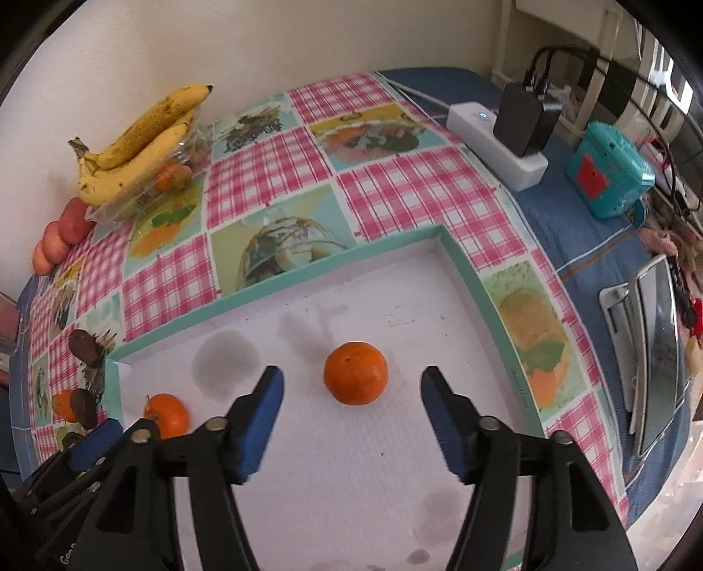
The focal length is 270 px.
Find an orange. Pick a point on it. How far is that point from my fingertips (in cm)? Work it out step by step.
Where the fingertips would meet: pixel (352, 376), depth ≈ 12.9 cm
Orange: pixel (355, 369), depth ≈ 13.6 cm
Forward = object depth − fingertip depth = 13.6 − 12.9 = 0.7 cm
Right of the fingertips ≈ 0.1 cm
Down from the fingertips ≈ -0.2 cm
Distance = √(forward² + right² + down²) = √(0.7² + 0.1² + (-0.2)²) = 0.7 cm
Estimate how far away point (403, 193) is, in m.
0.203
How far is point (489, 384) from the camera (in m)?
0.151
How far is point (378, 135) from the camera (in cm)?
23.5
